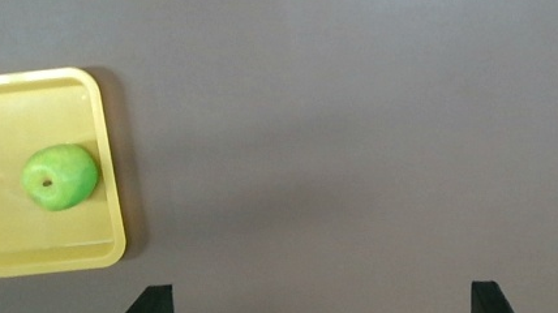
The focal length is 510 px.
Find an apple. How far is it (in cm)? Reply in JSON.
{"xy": [59, 178], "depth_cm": 59.8}
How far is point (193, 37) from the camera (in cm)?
64.3
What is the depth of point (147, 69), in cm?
65.0
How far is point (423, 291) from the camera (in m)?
0.685
